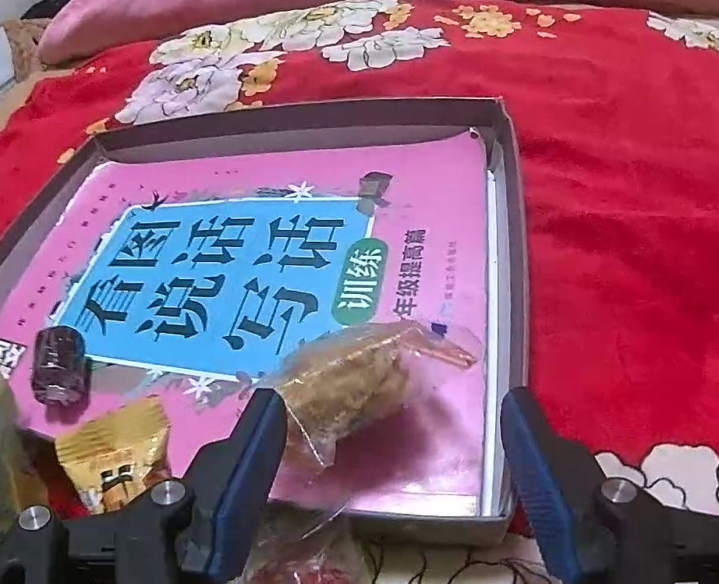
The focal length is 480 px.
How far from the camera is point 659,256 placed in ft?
0.61

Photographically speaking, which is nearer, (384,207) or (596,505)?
(596,505)

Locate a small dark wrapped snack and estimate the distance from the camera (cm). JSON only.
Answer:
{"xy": [60, 365], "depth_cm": 18.1}

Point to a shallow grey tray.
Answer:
(508, 213)

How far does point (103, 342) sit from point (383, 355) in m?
0.16

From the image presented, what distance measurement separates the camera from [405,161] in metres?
0.27

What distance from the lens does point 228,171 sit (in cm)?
29.5

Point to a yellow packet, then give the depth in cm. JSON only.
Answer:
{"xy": [118, 451], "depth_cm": 11.9}

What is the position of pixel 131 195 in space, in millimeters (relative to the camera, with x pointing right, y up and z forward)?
(-159, 65, 300)

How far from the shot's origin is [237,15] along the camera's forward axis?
0.55 metres

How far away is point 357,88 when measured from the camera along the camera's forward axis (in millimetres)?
330

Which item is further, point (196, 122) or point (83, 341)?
point (196, 122)

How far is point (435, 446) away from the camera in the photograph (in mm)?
155

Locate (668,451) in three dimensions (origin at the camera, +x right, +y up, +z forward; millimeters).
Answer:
(100, -54, 127)

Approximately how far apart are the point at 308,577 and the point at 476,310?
0.400 ft

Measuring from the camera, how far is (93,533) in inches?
2.73

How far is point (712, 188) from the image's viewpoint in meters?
0.20

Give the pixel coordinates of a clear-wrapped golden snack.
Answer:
[352, 380]

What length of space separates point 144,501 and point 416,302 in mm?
145

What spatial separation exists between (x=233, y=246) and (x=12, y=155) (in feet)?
1.22

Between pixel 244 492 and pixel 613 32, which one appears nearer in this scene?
pixel 244 492
